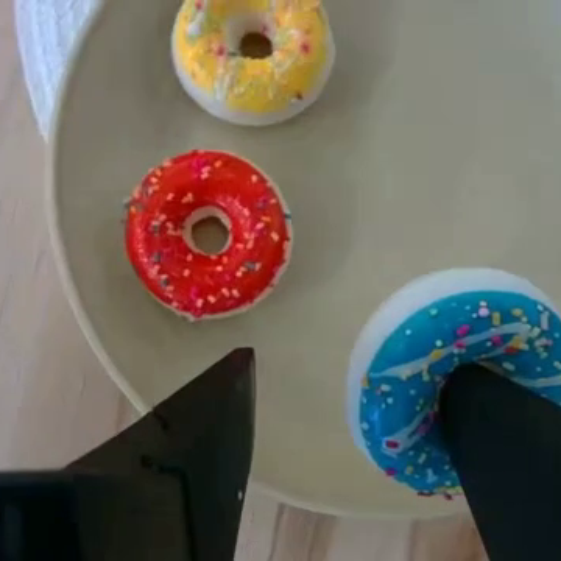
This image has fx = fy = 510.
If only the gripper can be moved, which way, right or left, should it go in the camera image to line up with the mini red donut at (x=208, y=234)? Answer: Left.
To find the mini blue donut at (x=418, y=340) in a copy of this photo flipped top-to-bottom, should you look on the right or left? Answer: Right.
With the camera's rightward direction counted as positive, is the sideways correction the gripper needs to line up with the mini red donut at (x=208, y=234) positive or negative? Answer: Negative.
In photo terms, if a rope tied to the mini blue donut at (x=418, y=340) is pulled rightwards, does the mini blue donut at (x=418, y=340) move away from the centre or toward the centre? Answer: Away from the centre.
